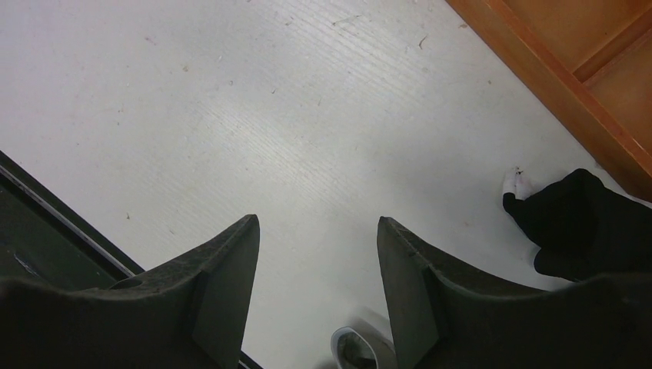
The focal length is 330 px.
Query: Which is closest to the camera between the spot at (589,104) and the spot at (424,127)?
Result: spot at (589,104)
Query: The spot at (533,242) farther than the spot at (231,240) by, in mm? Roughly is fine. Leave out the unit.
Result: 123
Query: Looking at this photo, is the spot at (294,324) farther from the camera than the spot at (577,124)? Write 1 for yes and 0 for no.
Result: 1
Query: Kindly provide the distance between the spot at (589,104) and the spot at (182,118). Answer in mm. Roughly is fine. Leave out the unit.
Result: 291
